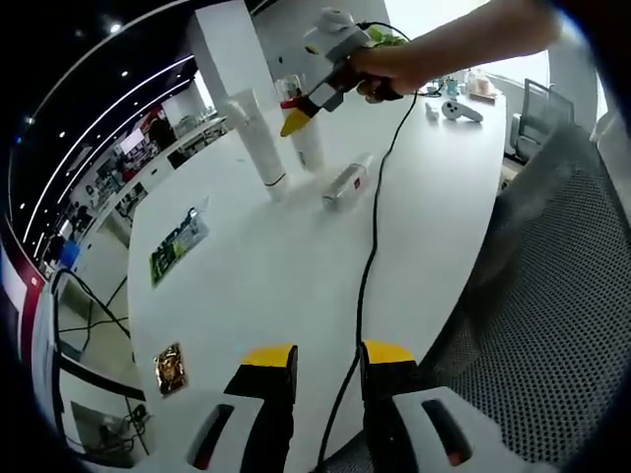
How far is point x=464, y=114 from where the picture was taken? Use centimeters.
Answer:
40.8
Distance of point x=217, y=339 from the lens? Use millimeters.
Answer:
199
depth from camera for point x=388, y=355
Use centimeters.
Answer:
8.7
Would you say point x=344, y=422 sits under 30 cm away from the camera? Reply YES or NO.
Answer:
YES
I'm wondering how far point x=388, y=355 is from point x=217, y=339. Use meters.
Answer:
0.197
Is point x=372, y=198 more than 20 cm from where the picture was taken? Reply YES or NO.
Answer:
YES
